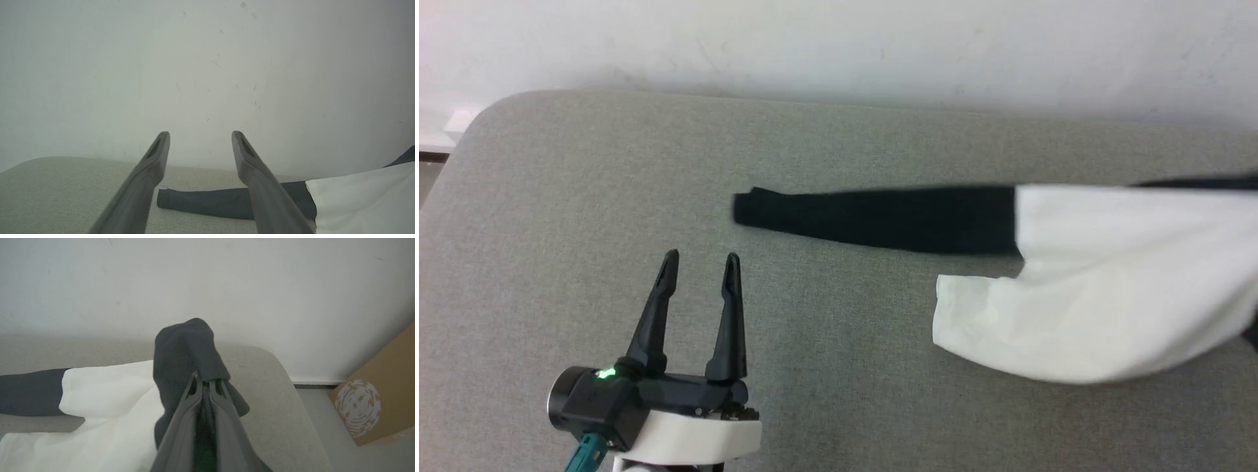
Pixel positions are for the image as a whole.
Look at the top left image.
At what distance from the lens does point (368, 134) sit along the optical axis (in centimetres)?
63.7

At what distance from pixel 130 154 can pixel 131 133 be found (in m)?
0.090

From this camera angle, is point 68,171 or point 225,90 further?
point 225,90

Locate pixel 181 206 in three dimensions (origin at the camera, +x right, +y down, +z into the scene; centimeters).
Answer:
(-4.6, 17.6, 30.3)

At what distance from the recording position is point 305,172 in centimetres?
67.7

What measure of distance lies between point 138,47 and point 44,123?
424 mm

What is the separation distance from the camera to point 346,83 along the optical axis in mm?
556

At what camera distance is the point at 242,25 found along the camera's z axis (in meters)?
0.481

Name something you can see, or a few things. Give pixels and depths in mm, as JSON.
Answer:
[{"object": "sleeve", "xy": [210, 201], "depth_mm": 316}]

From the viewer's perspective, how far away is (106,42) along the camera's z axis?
46.9cm

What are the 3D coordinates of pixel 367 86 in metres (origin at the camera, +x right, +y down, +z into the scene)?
(0.601, -0.102, 0.565)

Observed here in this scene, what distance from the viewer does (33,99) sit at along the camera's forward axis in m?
0.499

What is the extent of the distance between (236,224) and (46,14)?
0.731m

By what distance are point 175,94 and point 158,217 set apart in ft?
1.158

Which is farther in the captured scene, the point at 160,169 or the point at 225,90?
the point at 225,90

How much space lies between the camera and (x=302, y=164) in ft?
2.184

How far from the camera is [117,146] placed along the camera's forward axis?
0.574m
